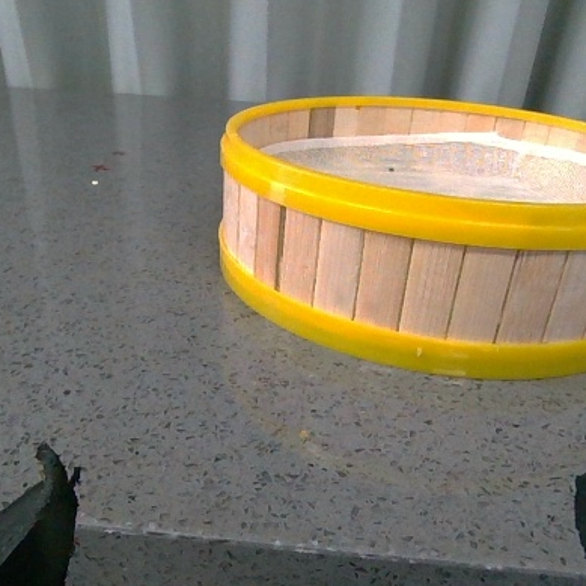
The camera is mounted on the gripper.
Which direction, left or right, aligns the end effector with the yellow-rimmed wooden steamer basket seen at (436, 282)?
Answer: Right.
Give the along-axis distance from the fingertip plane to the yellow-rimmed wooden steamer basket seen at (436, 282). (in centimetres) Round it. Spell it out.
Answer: Twelve centimetres.
